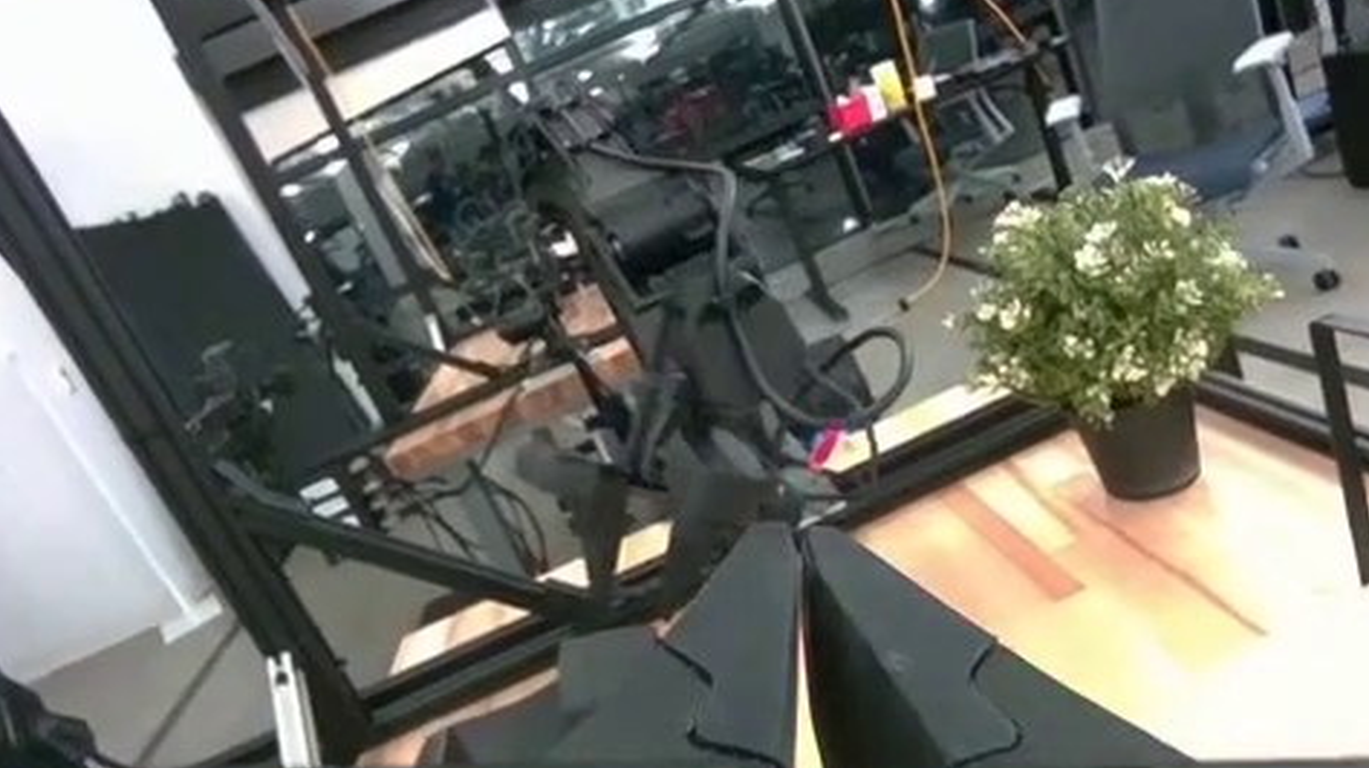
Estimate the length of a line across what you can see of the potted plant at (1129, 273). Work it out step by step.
Real size ≈ 15.6 cm
Opposite edges: (1068, 412), (1171, 180)
Apparent size = sqrt((1171 - 1068)^2 + (412 - 180)^2) = 254 px
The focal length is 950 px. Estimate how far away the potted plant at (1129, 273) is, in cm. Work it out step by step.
Distance = focal length * real size / apparent size = 950 * 15.6 / 254 = 58.3 cm
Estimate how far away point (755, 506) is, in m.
0.542
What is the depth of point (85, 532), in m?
3.724
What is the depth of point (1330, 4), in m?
3.598
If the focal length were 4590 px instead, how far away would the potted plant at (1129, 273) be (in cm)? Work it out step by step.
Distance = focal length * real size / apparent size = 4590 * 15.6 / 254 = 281.9 cm
